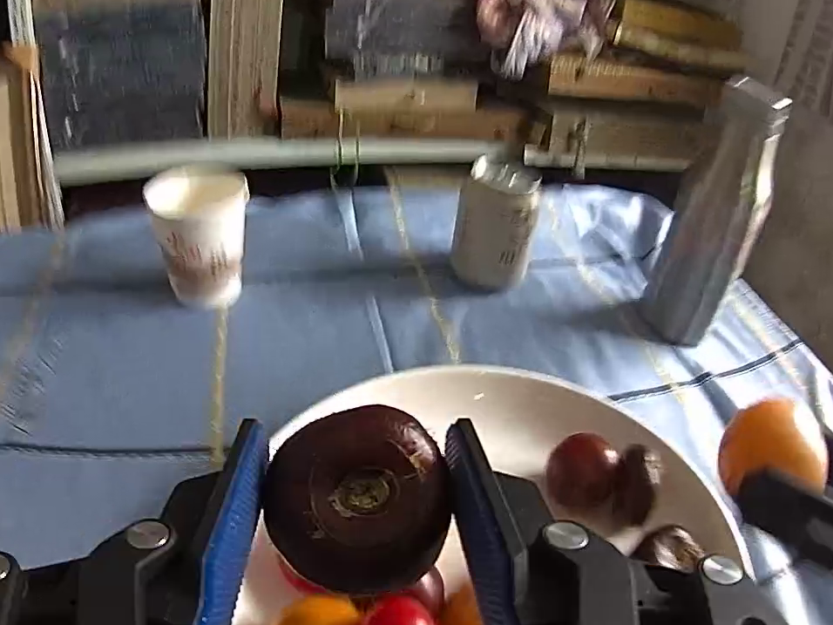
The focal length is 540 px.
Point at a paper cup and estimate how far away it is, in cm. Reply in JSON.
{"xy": [199, 190], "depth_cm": 37.1}
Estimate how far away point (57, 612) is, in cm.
6.1
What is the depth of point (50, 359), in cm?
32.5
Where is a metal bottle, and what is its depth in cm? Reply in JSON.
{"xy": [728, 190], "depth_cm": 30.8}
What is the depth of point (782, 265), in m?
1.194
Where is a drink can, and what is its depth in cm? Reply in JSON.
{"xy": [500, 198], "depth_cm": 37.4}
